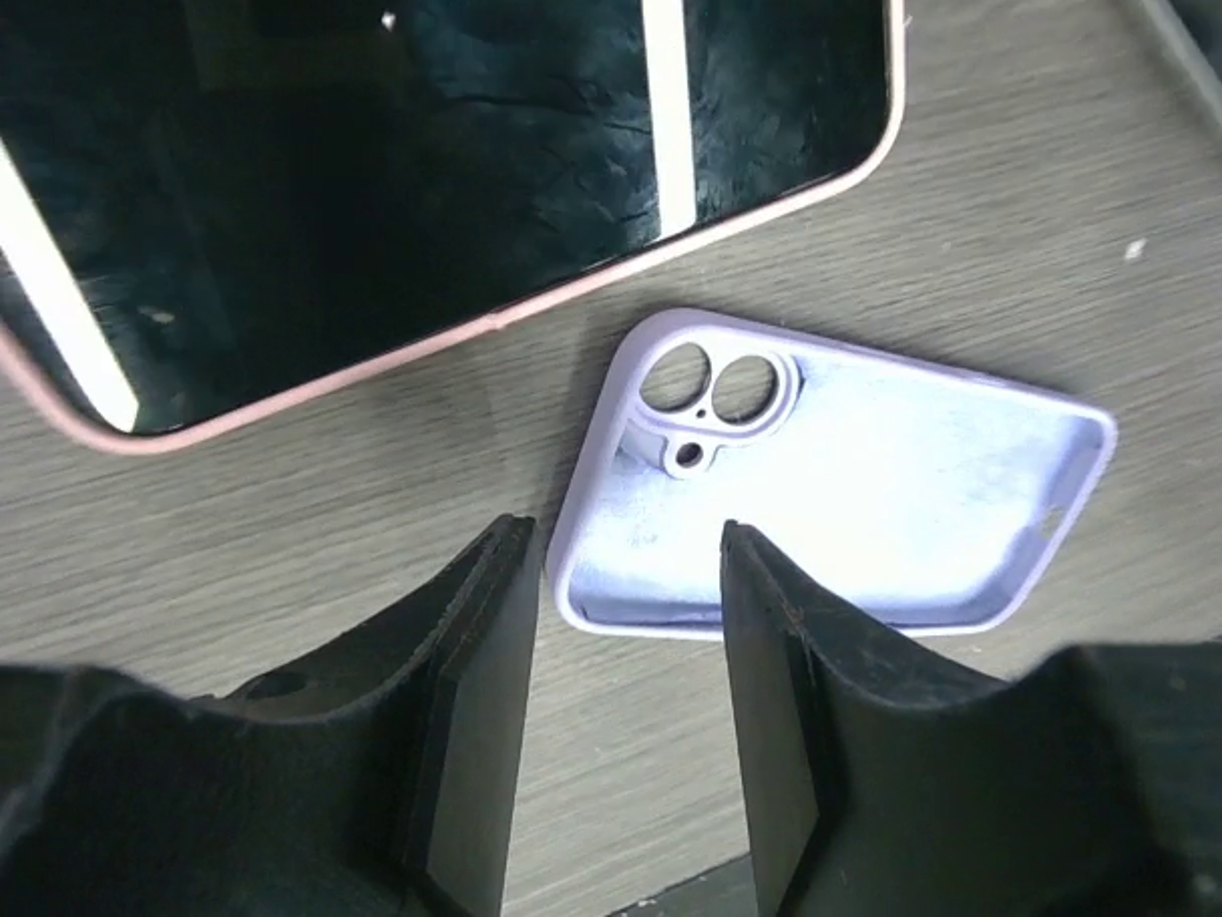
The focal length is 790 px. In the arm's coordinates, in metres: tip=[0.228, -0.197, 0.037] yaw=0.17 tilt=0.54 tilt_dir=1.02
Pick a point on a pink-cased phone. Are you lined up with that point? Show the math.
Pink-cased phone: pixel (77, 358)
Where the gripper would land: (593, 484)
Gap right in the image ≈ -0.081 m
Gap up in the image ≈ 0.042 m
Image right, in the arm's axes = (cos(yaw), sin(yaw)) = (cos(0.17), sin(0.17)) = (0.986, 0.169)
Image up, in the arm's axes = (-sin(yaw), cos(yaw)) = (-0.169, 0.986)
Move = gap right × image right + gap up × image up = -0.081 × (0.986, 0.169) + 0.042 × (-0.169, 0.986) = (-0.087, 0.028) m
Goal = tip + move = (0.228, -0.197) + (-0.087, 0.028) = (0.141, -0.169) m
Distance to move = √((-0.087)² + 0.028²) = 0.091 m
Lined up (within 0.02 m)? 0.091 ≥ 0.02, so no
